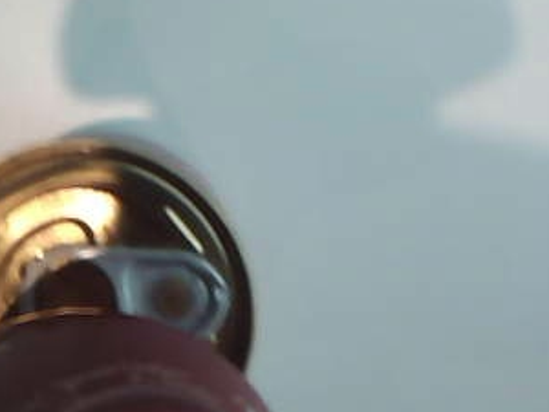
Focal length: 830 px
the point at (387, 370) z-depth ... 17.2 cm.
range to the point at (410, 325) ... 17.1 cm.
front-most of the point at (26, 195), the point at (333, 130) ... The point at (26, 195).
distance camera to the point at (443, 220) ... 16.9 cm.
